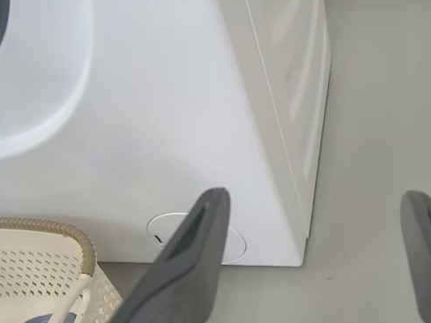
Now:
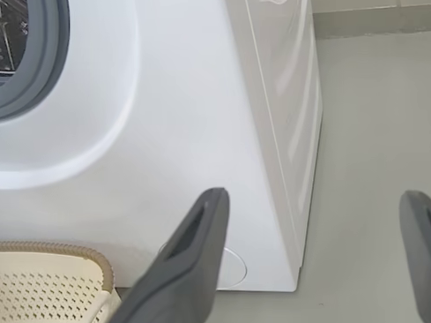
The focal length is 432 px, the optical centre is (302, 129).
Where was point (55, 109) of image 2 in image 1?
[8, 69]
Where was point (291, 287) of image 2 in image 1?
[296, 261]
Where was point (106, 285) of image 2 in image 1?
[87, 265]
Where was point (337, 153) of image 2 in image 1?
[346, 108]
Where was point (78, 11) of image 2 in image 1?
out of view
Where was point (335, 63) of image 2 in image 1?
[343, 9]
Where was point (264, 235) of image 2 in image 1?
[263, 207]
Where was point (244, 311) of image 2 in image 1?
[247, 287]
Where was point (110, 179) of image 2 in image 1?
[81, 149]
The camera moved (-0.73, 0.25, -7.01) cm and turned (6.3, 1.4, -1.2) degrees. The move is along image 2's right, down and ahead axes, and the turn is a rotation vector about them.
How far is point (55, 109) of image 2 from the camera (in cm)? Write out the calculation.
Match in image 1: (8, 69)
Lens distortion: too large to triangulate
Estimated depth ≈ 40.6 cm
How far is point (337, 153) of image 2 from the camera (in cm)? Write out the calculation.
Match in image 1: (346, 108)
Lens distortion: small
With the camera's turn undone = (346, 108) rotated by (-6.3, -1.4, 1.2) degrees = (335, 156)
Parallax in y = 156 − 153 = 3 px, too small to triangulate
Estimated depth ≈ 74.2 cm
